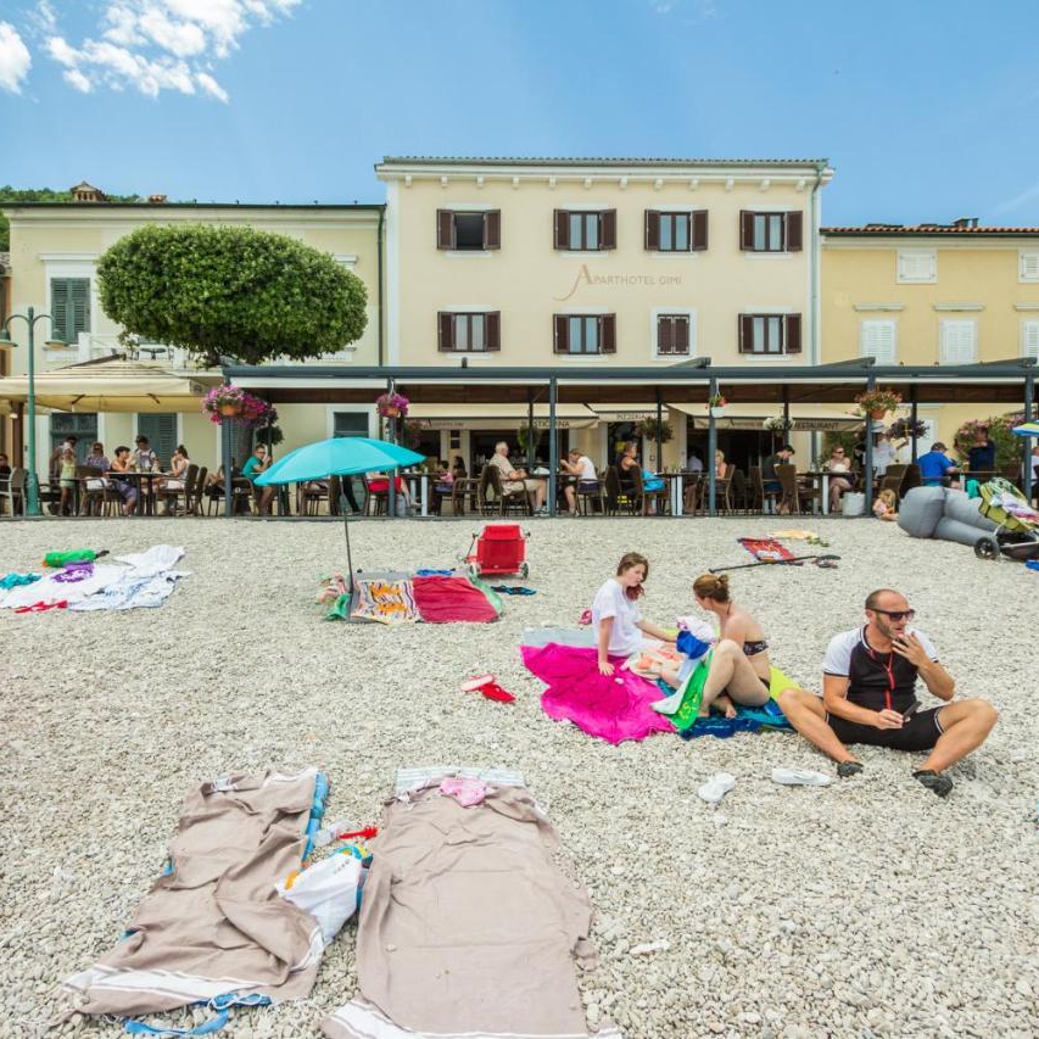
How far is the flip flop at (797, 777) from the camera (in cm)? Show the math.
Opposite edges: (770, 776), (832, 779)
Physical span ≈ 29.3 cm
Span in pixels = sqrt((832 - 770)^2 + (779 - 776)^2) = 62 px
Focal length ≈ 790 px
Distance from the camera = focal length * physical span / span in pixels = 790 * 29.3 / 62 = 373.3 cm
